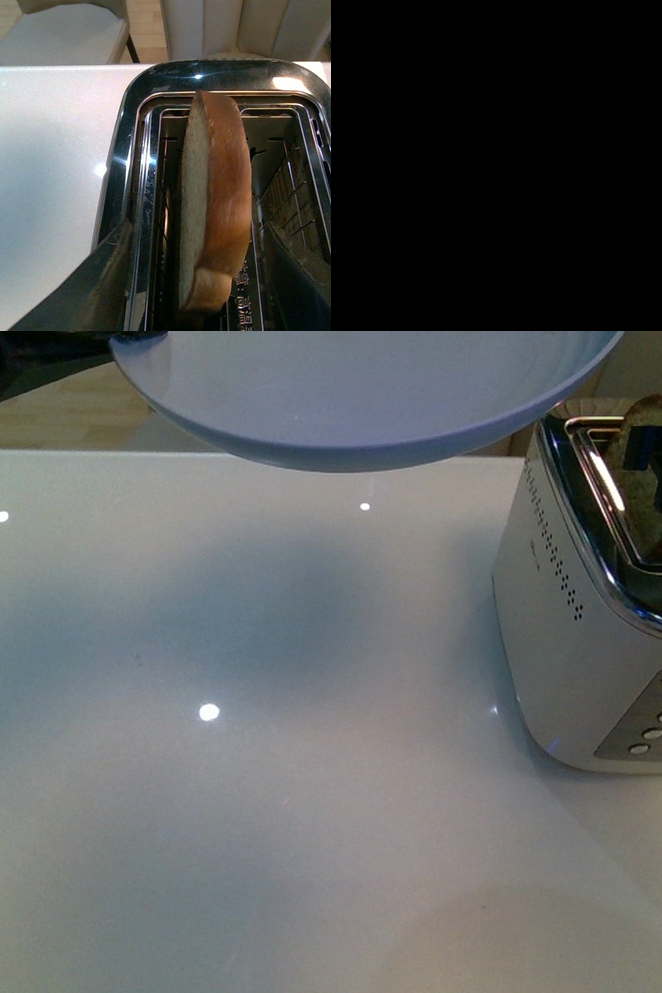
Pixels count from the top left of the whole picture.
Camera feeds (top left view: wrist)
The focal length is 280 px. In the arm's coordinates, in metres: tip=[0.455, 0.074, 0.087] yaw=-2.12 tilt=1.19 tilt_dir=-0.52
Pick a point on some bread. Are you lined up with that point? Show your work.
Bread: pixel (216, 193)
Going straight down, the gripper lands at: (195, 232)
Offset right in the image ~ 0.008 m
Offset up in the image ~ 0.012 m
Image right, in the arm's axes = (cos(yaw), sin(yaw)) = (cos(-2.12), sin(-2.12)) = (-0.522, -0.853)
Image up, in the arm's axes = (-sin(yaw), cos(yaw)) = (0.853, -0.522)
Move = offset right * image right + offset up * image up = 0.008 * (-0.522, -0.853) + 0.012 * (0.853, -0.522) = (0.006, -0.013) m
Target = tip + move = (0.455, 0.074) + (0.006, -0.013) = (0.461, 0.061) m
Length of the move = sqrt(0.006**2 + (-0.013)**2) = 0.014 m
Lined up (within 0.02 m)? 0.014 < 0.02, so yes
